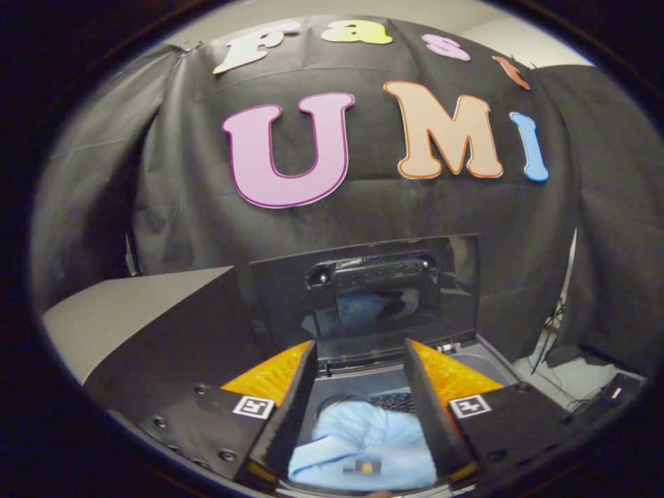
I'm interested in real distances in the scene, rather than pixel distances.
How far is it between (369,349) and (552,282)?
2.613 ft

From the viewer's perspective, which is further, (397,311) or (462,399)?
(397,311)

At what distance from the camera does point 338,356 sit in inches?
13.81

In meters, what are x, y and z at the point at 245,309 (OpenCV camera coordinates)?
(-0.139, 0.105, 0.326)

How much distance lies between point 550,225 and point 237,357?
3.100 feet

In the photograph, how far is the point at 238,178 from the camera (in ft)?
1.60

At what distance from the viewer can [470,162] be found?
0.45m

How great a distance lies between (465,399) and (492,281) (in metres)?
0.63

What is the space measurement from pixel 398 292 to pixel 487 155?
49.1cm

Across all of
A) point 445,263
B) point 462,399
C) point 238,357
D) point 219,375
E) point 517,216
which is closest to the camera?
point 462,399

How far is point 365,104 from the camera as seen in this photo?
1.383 feet

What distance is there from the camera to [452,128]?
423 millimetres

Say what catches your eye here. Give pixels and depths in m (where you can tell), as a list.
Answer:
- light blue shirt (362, 443)
- grey washing machine (472, 362): 0.293 m

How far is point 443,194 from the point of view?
0.48 m

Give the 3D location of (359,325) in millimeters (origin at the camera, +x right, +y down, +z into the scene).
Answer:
(40, 139, 338)

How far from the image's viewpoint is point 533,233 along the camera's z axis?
504 mm

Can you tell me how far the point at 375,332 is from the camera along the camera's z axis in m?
0.34

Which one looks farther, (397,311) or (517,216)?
(517,216)
